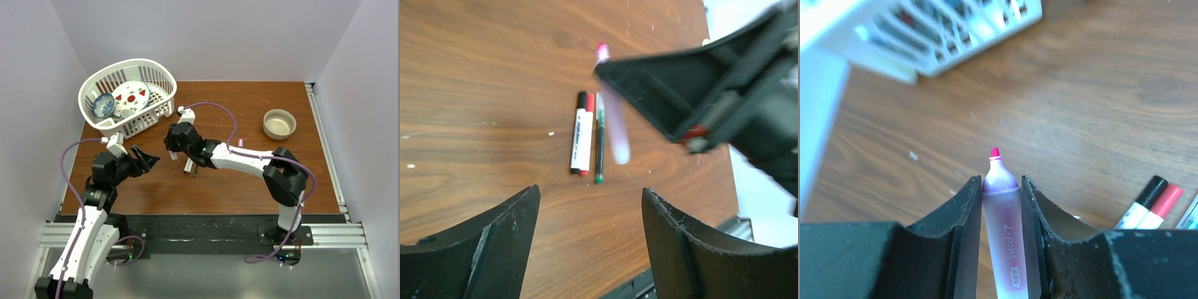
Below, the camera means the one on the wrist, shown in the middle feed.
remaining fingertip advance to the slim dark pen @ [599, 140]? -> About 17.7cm
